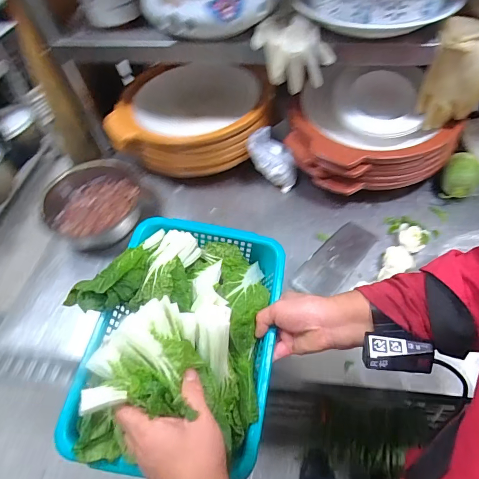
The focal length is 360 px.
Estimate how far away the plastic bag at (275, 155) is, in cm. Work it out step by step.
Opposite edges: (251, 134), (293, 187)
Actual size: about 15.9 cm
Apparent size = sqrt((293 - 251)^2 + (187 - 134)^2) = 68 px
Depth = focal length * actual size / apparent size = 360 * 15.9 / 68 = 84.2 cm
